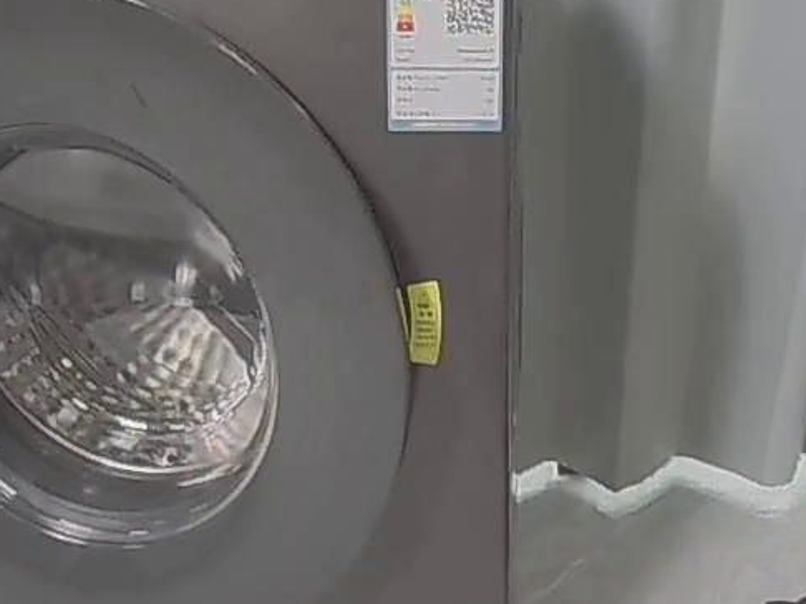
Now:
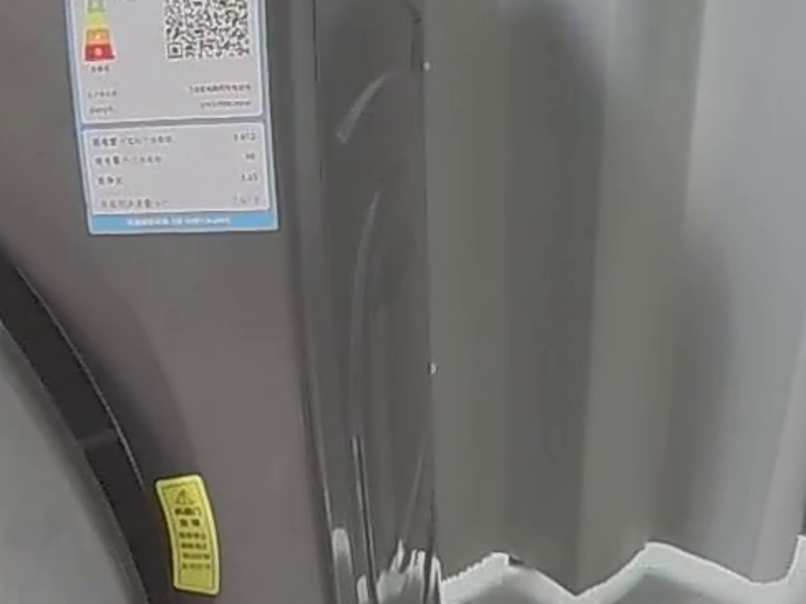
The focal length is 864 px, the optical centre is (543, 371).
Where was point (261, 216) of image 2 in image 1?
[493, 125]
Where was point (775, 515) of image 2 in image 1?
[779, 431]
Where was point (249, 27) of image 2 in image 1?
[494, 20]
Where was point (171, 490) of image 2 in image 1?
[418, 291]
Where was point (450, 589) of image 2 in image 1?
[519, 484]
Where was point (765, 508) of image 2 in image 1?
[771, 425]
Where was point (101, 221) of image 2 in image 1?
[397, 123]
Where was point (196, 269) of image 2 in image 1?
[454, 153]
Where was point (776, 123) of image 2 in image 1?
[779, 104]
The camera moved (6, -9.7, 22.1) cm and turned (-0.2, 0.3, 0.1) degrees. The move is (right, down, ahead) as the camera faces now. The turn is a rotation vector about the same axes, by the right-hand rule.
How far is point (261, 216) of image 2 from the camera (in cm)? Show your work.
In image 1: (493, 125)
Lens distortion: too large to triangulate
Depth ≈ 27.2 cm
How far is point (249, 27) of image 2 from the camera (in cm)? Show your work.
In image 1: (494, 20)
Lens distortion: too large to triangulate
Depth ≈ 24.8 cm
